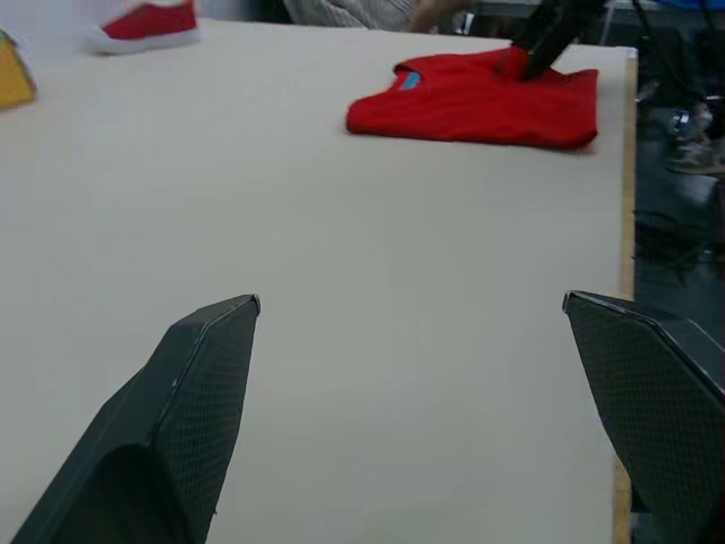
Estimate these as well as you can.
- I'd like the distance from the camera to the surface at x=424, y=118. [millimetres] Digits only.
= 417
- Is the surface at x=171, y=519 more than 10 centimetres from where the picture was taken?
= nope
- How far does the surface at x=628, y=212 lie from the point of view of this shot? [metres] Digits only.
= 0.315
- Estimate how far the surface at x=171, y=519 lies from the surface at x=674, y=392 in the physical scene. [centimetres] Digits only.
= 7.5
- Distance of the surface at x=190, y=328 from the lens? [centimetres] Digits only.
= 7.4
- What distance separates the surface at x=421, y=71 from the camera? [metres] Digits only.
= 0.477
